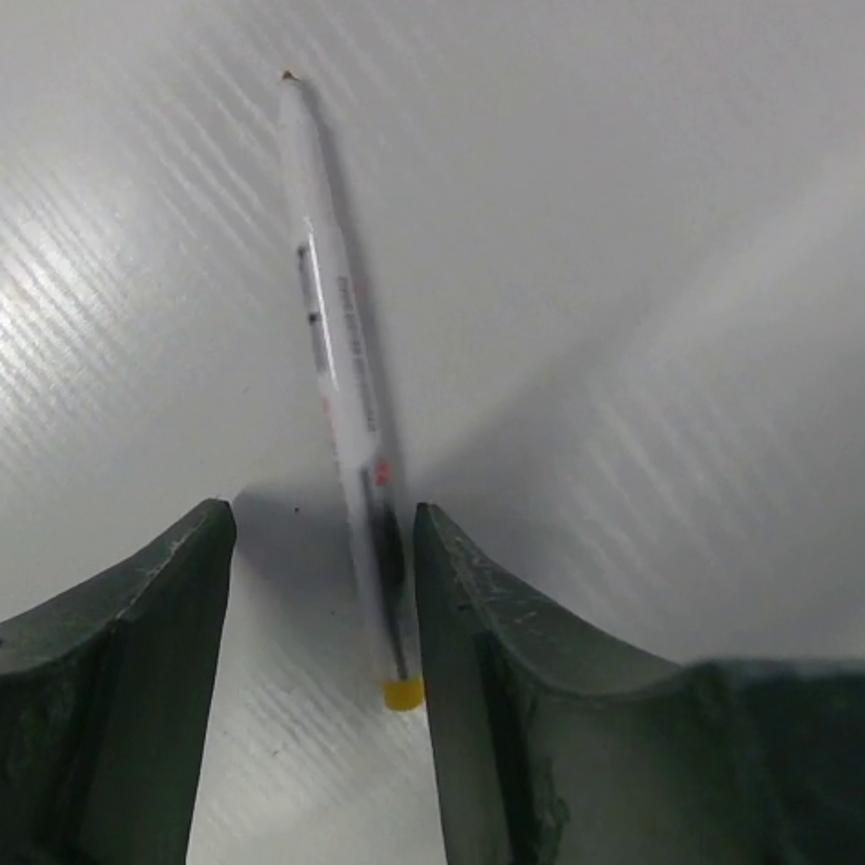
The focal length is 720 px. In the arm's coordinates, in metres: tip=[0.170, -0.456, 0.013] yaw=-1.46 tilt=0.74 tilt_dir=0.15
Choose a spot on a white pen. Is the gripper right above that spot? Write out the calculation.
White pen: at (350, 401)
Spot straight below the gripper: (357, 522)
Offset right in the picture ~ -0.001 m
Offset up in the picture ~ 0.025 m
Picture right, in the arm's axes = (cos(yaw), sin(yaw)) = (cos(-1.46), sin(-1.46)) = (0.111, -0.994)
Picture up, in the arm's axes = (-sin(yaw), cos(yaw)) = (0.994, 0.111)
Move = offset right * picture right + offset up * picture up = -0.001 * (0.111, -0.994) + 0.025 * (0.994, 0.111) = (0.025, 0.004) m
Target = tip + move = (0.170, -0.456) + (0.025, 0.004) = (0.195, -0.452) m
Distance to move = sqrt(0.025**2 + 0.004**2) = 0.025 m
Lined up (within 0.02 m)? 0.025 >= 0.02, so no
